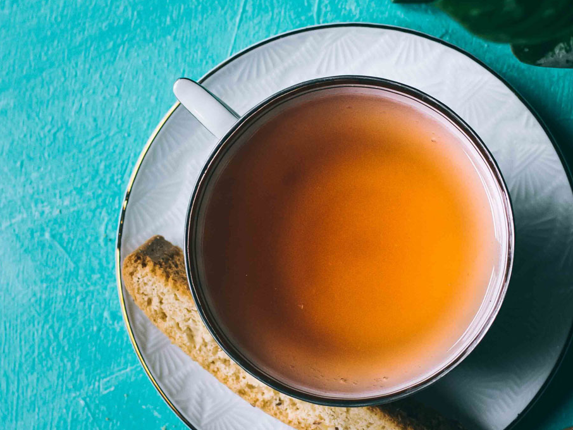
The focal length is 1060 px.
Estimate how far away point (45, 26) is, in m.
0.386
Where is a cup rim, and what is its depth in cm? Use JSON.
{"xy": [231, 141], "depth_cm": 31.6}
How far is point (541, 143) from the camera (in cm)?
34.5
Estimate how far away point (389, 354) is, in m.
0.334
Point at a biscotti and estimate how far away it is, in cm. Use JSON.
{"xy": [328, 426], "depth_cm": 35.3}
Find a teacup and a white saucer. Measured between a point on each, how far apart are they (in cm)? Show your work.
Teacup: at (345, 238), depth: about 33.7 cm
White saucer: at (518, 316), depth: about 34.9 cm
Difference across the image: about 6.2 cm
Depth difference = 34.9 - 33.7 = 1.2 cm
Total distance = sqrt(difference across the image^2 + depth difference^2) = sqrt(6.2^2 + 1.2^2) = 6.3 cm
